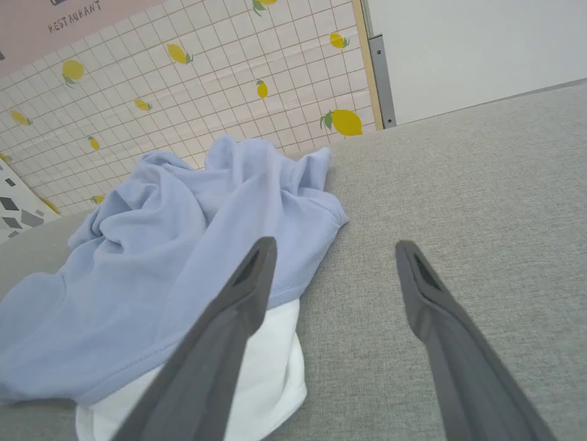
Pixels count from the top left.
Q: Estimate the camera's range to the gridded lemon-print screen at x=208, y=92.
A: roughly 0.866 metres
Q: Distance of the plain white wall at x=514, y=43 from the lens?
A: roughly 0.813 metres
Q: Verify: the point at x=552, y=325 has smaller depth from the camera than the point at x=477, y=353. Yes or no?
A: no
